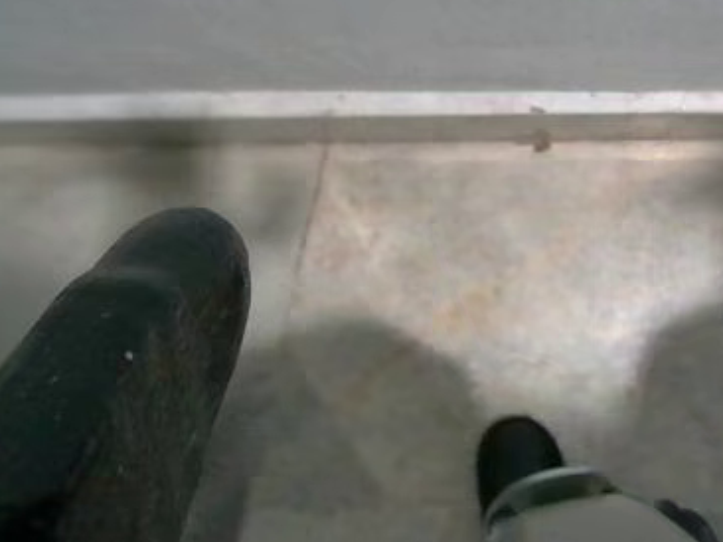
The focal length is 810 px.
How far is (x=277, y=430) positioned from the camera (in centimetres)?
63.9

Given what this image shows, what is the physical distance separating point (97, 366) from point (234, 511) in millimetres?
603

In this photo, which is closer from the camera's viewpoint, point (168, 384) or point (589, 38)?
point (168, 384)

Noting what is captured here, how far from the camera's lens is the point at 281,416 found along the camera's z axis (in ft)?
2.094

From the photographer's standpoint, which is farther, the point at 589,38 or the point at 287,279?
the point at 287,279

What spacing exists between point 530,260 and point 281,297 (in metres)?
0.197

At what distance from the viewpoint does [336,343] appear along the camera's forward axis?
0.634 meters

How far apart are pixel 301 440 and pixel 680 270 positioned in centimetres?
32.2

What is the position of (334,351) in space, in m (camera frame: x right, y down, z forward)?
(-0.018, 0.060, 0.633)

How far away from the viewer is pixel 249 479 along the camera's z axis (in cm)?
64.1

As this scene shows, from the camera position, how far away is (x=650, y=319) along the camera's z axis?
0.601 metres

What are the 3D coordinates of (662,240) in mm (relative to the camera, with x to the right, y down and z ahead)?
(236, -24, 600)

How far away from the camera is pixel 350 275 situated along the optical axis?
2.067ft

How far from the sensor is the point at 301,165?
0.627 meters

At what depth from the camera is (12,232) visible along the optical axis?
2.145ft

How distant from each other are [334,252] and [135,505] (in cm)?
55.8

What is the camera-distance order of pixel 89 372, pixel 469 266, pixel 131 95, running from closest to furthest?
1. pixel 89 372
2. pixel 131 95
3. pixel 469 266

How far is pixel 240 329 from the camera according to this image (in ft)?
0.339

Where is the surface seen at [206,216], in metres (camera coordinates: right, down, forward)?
(-0.019, -0.007, 0.099)

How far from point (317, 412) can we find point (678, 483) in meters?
0.280

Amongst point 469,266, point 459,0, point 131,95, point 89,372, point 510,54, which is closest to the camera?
point 89,372

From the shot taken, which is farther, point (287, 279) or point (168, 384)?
point (287, 279)

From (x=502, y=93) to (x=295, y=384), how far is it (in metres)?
0.278
